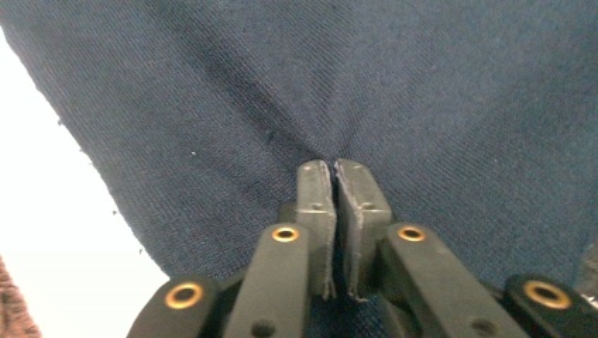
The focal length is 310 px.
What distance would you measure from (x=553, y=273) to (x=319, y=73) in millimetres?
115

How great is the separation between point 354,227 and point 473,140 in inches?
3.14

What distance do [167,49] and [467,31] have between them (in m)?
0.150

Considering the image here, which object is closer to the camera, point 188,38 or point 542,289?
point 542,289

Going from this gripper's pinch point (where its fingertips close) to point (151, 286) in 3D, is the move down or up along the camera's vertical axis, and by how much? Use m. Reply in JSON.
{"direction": "down", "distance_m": 0.029}

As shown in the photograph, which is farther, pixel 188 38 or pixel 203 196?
pixel 188 38

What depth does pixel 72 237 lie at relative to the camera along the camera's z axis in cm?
9.4

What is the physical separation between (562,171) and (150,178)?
0.163m

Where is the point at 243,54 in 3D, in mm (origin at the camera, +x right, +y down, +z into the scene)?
(-23, -48, 128)

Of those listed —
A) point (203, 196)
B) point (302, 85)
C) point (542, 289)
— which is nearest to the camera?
point (542, 289)

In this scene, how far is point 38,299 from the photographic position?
0.107 metres

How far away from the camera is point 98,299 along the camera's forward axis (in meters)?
0.104

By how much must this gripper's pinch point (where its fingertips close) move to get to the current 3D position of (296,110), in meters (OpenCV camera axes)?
(-0.011, -0.030, 0.009)

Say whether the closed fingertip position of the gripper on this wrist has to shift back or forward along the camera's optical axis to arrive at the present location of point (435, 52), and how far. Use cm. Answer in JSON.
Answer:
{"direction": "forward", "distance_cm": 4.0}

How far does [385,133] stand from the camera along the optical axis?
12.6cm

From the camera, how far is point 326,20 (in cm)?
14.3

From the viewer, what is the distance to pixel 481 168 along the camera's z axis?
4.84 inches

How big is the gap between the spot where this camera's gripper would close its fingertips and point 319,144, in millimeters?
17

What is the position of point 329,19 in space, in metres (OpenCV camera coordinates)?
(0.015, -0.070, 0.143)

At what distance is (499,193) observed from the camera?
119 mm

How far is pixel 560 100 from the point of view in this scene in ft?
0.477

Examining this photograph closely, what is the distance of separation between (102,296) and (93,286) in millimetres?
13

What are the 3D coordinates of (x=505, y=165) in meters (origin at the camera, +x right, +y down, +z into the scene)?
(0.086, -0.001, 0.125)

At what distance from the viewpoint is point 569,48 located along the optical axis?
6.20 inches

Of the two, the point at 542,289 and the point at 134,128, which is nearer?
the point at 542,289

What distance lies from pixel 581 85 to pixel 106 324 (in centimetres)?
22.8

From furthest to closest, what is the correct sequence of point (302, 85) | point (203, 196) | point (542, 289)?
point (302, 85), point (203, 196), point (542, 289)
